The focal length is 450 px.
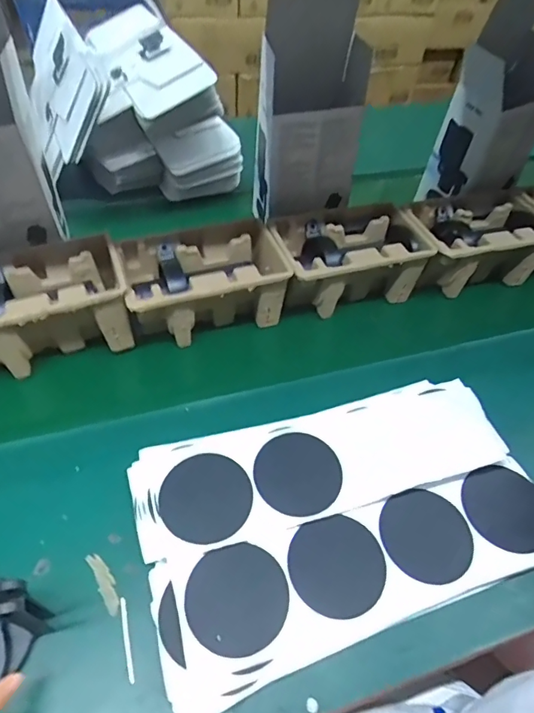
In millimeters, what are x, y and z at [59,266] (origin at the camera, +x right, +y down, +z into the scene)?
(-289, -125, 629)

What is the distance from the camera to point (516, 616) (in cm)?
42.9

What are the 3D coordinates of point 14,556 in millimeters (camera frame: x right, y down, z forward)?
(-254, 201, 454)

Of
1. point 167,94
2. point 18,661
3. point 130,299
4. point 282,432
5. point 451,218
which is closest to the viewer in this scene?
point 18,661

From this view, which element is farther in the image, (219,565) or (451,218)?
(451,218)

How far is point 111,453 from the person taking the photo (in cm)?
53.2

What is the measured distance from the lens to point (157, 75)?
0.898m

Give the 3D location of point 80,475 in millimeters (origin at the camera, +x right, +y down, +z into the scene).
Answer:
(-213, 136, 516)

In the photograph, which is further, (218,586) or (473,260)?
(473,260)

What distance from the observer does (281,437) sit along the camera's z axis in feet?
1.654

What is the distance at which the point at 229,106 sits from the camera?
5.975 feet

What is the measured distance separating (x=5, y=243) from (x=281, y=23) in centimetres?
62.4

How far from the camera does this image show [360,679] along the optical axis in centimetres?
40.5

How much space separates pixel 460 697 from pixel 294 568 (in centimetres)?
24.4

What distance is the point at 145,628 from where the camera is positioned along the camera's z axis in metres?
0.425

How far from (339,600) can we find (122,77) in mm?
963

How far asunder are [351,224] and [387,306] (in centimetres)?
14.5

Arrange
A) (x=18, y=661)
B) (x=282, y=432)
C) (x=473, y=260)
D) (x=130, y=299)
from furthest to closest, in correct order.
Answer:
(x=473, y=260)
(x=130, y=299)
(x=282, y=432)
(x=18, y=661)

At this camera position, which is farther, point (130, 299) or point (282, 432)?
point (130, 299)

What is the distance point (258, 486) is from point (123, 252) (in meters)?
0.383

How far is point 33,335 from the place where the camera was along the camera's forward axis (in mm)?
597

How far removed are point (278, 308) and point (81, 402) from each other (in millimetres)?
320

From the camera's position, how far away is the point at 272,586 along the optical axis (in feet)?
1.391
